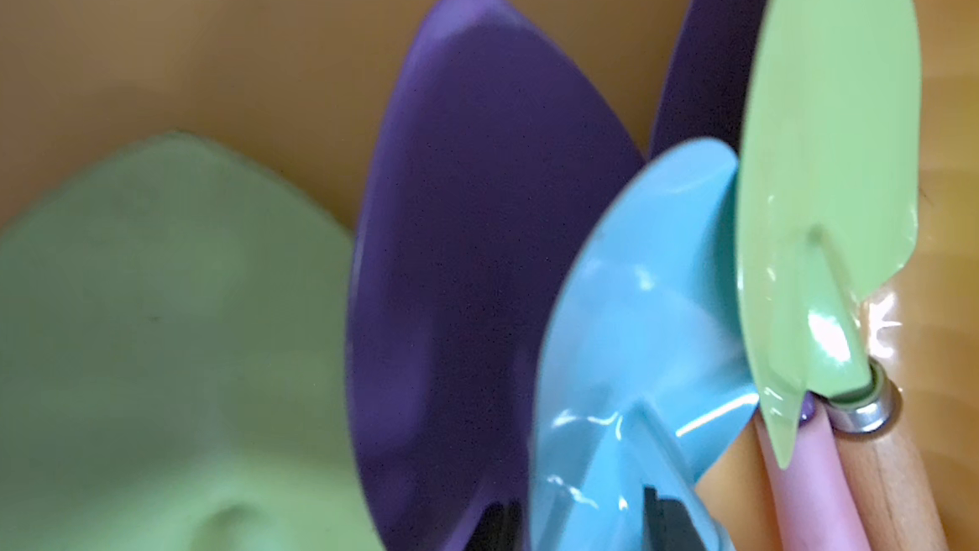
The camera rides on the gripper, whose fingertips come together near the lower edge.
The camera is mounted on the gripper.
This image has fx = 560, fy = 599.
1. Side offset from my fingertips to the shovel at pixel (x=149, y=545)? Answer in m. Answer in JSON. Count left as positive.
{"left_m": 0.069}
